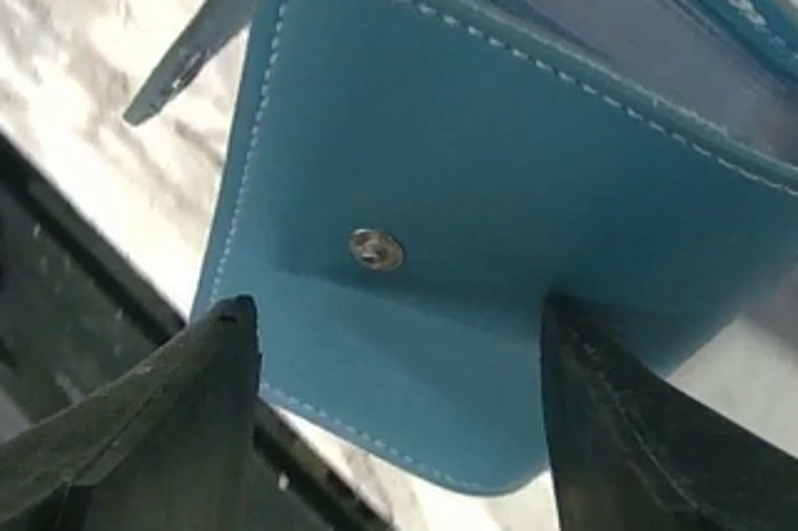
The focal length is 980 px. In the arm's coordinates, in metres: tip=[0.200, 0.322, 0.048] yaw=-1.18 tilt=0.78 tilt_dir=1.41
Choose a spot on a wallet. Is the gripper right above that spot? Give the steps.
Wallet: pixel (537, 93)
Spot straight below the gripper: (414, 310)
Error right in the picture ≈ 0.023 m
Error up in the picture ≈ 0.042 m
Picture right, in the arm's axes = (cos(yaw), sin(yaw)) = (cos(-1.18), sin(-1.18)) = (0.381, -0.925)
Picture up, in the arm's axes = (-sin(yaw), cos(yaw)) = (0.925, 0.381)
Move = error right * picture right + error up * picture up = 0.023 * (0.381, -0.925) + 0.042 * (0.925, 0.381) = (0.048, -0.005) m
New position = tip + move = (0.200, 0.322) + (0.048, -0.005) = (0.248, 0.317) m
Length of the move = sqrt(0.048^2 + (-0.005)^2) = 0.048 m
Lined up (within 0.02 m)? 0.048 >= 0.02, so no
